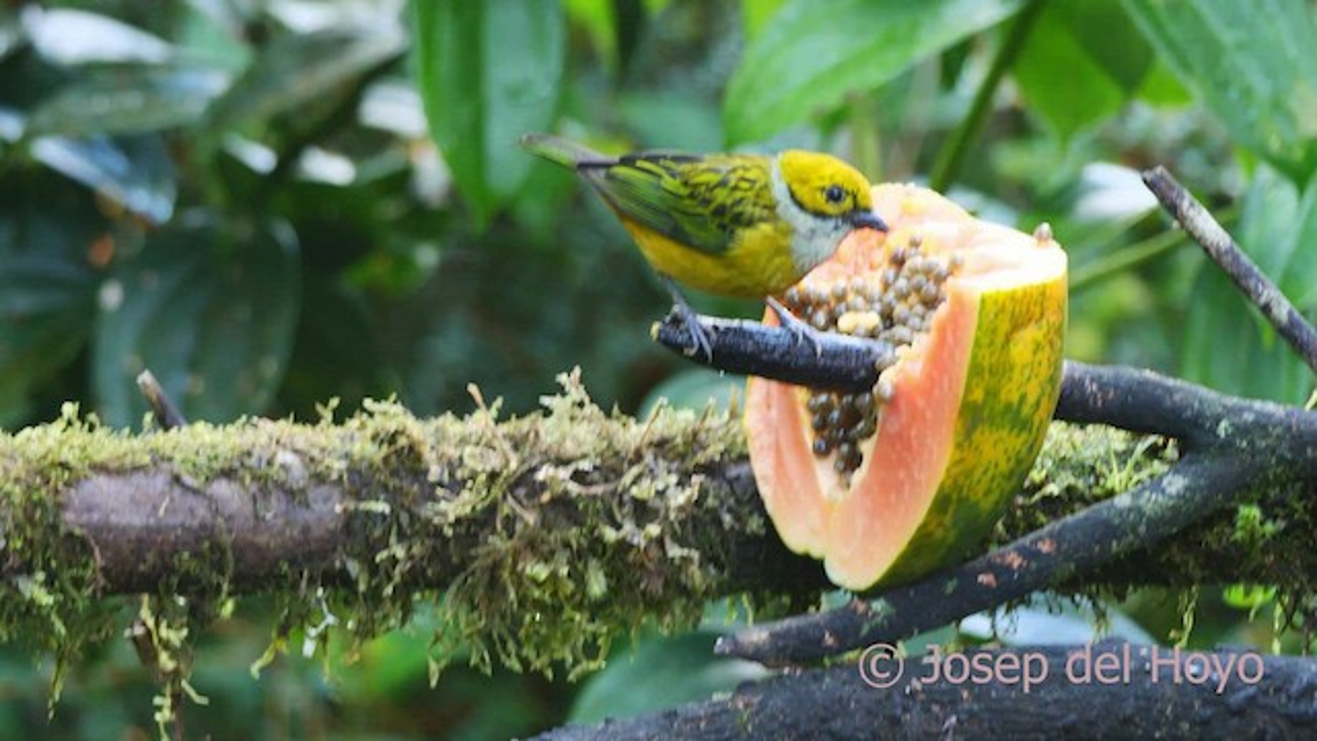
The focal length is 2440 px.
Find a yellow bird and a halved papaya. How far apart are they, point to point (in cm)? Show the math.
Yellow bird: pixel (723, 213), depth ≈ 89.1 cm
Halved papaya: pixel (922, 394), depth ≈ 76.0 cm
Offset across the image ≈ 8.7 cm
Depth offset = 89.1 - 76.0 = 13.1 cm
Total distance = √(offset across the image² + depth offset²) = √(8.7² + 13.1²) = 15.7 cm
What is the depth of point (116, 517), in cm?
75.5
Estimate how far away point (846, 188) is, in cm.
86.2
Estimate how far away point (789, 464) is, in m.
0.81
